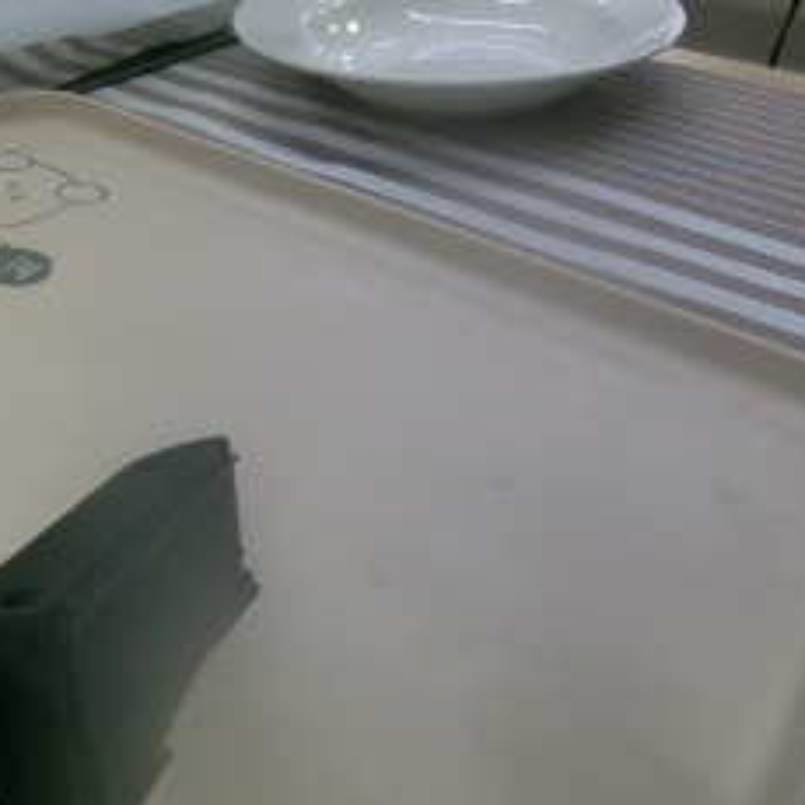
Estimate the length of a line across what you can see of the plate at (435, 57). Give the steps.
Real size ≈ 15.2 cm
Edge pixels: (267, 57), (645, 57)
Apparent size = 645 − 267 = 378 px
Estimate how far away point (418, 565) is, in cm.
16.0
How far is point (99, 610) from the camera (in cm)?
6.2
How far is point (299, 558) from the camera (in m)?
0.160
